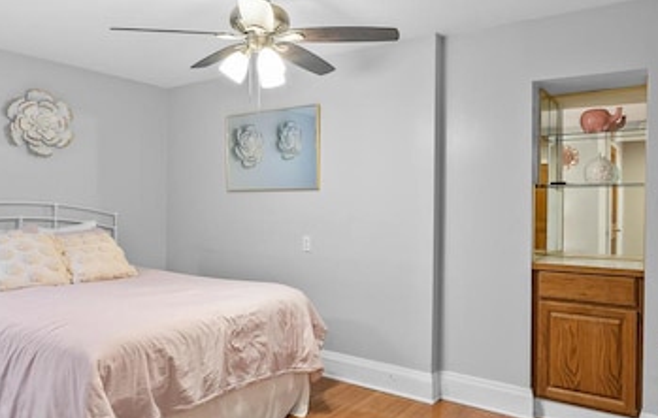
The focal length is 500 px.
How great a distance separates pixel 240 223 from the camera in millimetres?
4318

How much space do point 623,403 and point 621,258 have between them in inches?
34.4

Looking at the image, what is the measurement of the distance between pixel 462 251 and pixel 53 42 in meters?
3.17

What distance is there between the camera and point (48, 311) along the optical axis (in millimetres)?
2388

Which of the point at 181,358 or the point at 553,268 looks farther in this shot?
the point at 553,268

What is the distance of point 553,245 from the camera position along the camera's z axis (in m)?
3.35

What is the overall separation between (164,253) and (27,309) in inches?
96.0

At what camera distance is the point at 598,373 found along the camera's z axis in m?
2.83

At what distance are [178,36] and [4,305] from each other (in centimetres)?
195

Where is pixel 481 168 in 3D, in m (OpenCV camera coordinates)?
(1.00, -0.27, 3.20)

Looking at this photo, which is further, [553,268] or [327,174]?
[327,174]

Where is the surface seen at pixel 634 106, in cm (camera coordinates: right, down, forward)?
(194, -65, 310)

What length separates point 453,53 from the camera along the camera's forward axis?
3.31 m

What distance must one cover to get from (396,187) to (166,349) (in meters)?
1.88

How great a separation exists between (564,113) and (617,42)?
2.22 ft

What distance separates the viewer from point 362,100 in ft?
11.8

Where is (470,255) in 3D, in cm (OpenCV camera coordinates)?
(94, 30, 326)

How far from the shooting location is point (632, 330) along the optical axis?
107 inches

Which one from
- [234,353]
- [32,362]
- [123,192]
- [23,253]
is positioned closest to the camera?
[32,362]

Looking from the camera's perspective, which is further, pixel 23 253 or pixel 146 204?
pixel 146 204

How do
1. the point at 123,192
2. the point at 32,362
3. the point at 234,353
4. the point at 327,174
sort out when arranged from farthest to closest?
the point at 123,192, the point at 327,174, the point at 234,353, the point at 32,362

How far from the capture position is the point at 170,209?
191 inches

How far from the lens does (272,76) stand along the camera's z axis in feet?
7.98
